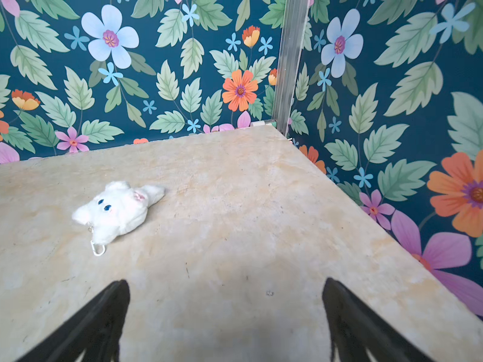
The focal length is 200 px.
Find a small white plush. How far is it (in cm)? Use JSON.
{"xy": [115, 211], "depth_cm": 23.8}
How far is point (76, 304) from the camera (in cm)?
19.5
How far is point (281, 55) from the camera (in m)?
0.462
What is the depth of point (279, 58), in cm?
46.8
